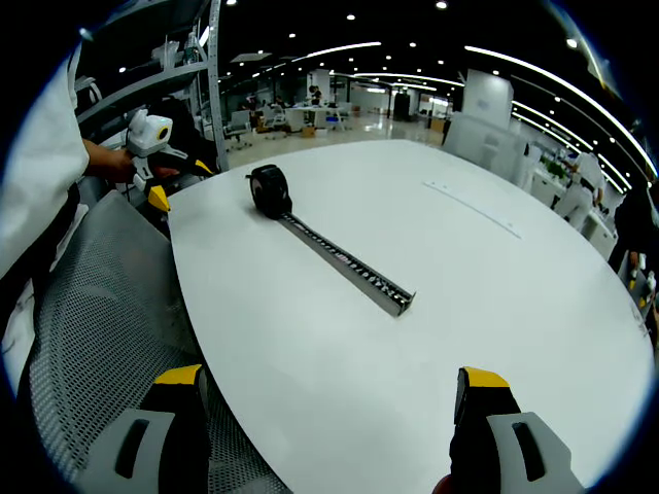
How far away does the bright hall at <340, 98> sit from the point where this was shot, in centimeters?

477 centimeters.

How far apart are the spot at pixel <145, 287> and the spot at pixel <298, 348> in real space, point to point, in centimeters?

23 centimeters.

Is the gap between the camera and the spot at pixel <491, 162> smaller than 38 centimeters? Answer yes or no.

No.

